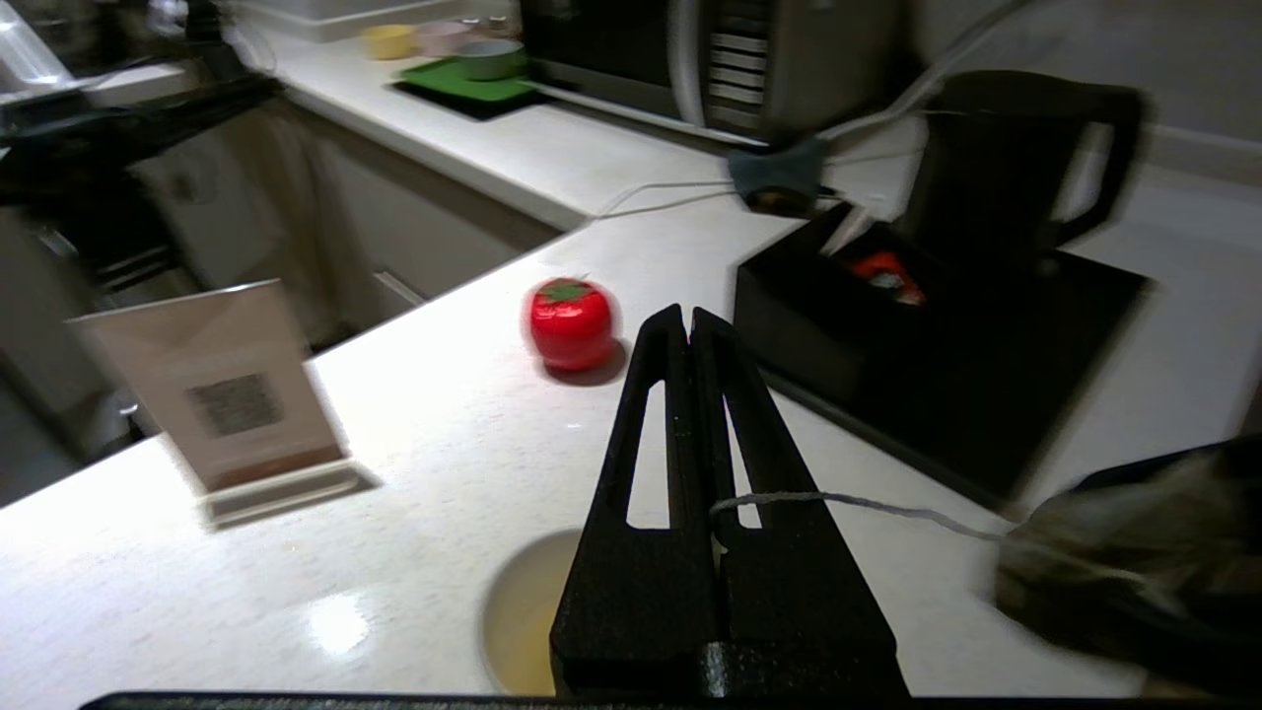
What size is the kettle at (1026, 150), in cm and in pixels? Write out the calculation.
Real size ≈ 16.3 cm
Edges: (994, 279), (1045, 76)
Apparent size = √((1045 − 994)² + (279 − 76)²) = 209 px
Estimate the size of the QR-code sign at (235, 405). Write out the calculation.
Real size ≈ 4.3 cm
Edges: (204, 413), (273, 397)
Apparent size = √((273 − 204)² + (413 − 397)²) = 71 px
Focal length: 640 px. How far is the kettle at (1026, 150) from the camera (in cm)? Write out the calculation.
Depth = focal length × real size ÷ apparent size = 640 × 16.3 ÷ 209 = 49.9 cm
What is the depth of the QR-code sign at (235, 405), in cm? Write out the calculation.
Depth = focal length × real size ÷ apparent size = 640 × 4.3 ÷ 71 = 38.8 cm
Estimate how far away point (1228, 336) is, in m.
0.541
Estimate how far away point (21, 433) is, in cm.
138.3
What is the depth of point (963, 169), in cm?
50.5
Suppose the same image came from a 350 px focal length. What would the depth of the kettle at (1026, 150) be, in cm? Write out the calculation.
Depth = focal length × real size ÷ apparent size = 350 × 16.3 ÷ 209 = 27.3 cm
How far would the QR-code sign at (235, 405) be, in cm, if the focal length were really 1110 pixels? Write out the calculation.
Depth = focal length × real size ÷ apparent size = 1110 × 4.3 ÷ 71 = 67.2 cm
